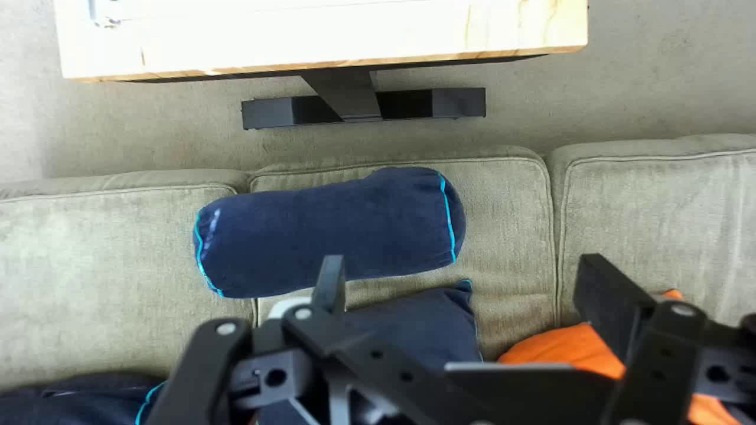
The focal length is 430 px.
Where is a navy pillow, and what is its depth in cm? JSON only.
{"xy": [384, 219], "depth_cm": 63.5}
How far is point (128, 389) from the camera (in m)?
0.776
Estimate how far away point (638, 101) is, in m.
1.193
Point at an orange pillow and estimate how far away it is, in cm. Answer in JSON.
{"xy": [573, 346], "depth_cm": 72.0}
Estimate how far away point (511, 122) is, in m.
1.189
